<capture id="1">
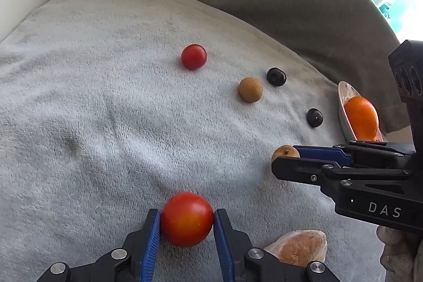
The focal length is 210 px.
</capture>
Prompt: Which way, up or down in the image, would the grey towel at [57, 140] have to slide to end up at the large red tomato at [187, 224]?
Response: Down

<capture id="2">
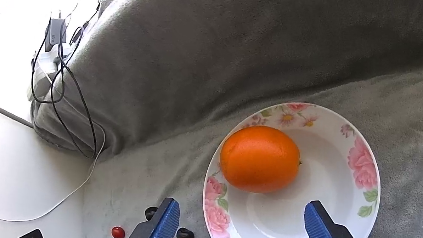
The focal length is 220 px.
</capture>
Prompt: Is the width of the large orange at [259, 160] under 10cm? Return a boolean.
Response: True

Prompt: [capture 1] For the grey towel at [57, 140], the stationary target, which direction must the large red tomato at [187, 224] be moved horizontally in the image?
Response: Left

